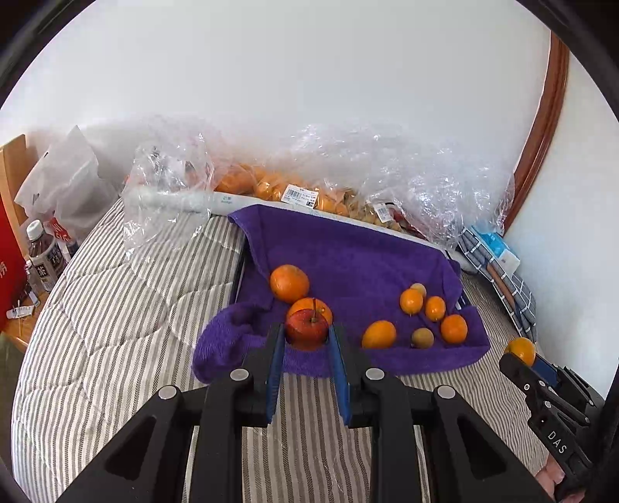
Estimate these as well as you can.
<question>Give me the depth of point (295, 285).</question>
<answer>23.7cm</answer>
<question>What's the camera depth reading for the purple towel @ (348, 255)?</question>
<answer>34.2cm</answer>
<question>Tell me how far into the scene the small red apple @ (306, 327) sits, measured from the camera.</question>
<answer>11.7cm</answer>
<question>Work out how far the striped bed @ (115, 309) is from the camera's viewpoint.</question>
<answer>18.6cm</answer>
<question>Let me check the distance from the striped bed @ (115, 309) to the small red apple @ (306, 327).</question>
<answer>20.9cm</answer>
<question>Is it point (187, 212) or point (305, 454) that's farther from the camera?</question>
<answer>point (187, 212)</answer>
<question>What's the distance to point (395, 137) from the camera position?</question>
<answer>41.3cm</answer>
